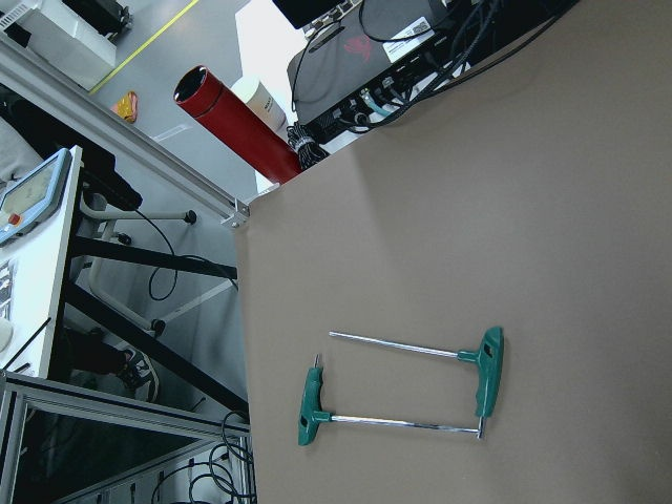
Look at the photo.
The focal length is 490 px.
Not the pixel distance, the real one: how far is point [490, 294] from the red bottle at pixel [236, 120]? 433 millimeters
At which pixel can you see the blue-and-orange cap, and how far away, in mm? Not in view
